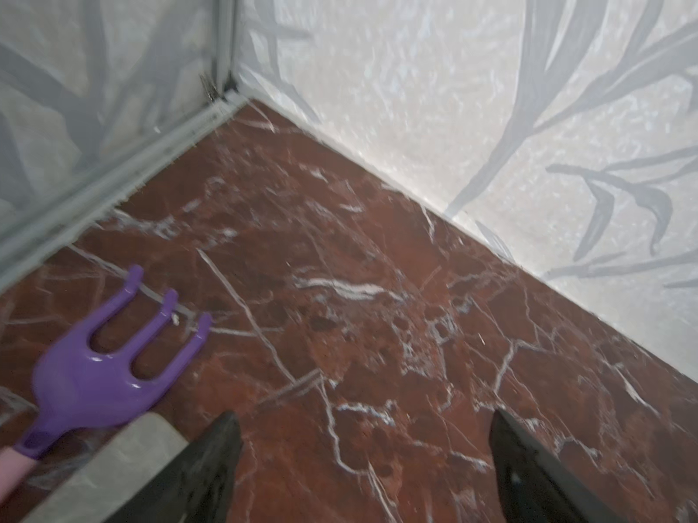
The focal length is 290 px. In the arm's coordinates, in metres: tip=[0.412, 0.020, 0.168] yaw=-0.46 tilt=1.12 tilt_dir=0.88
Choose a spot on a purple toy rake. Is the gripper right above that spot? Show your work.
Purple toy rake: pixel (96, 371)
Going straight down, the gripper lands at: (263, 457)
Offset right in the image ≈ -0.116 m
Offset up in the image ≈ 0.043 m
Image right, in the arm's axes = (cos(yaw), sin(yaw)) = (cos(-0.46), sin(-0.46)) = (0.896, -0.444)
Image up, in the arm's axes = (-sin(yaw), cos(yaw)) = (0.444, 0.896)
Move = offset right × image right + offset up × image up = -0.116 × (0.896, -0.444) + 0.043 × (0.444, 0.896) = (-0.085, 0.090) m
New position = tip + move = (0.412, 0.020) + (-0.085, 0.090) = (0.327, 0.110) m
Distance to move = √((-0.085)² + 0.090²) = 0.124 m
Lined up (within 0.02 m)? 0.124 ≥ 0.02, so no
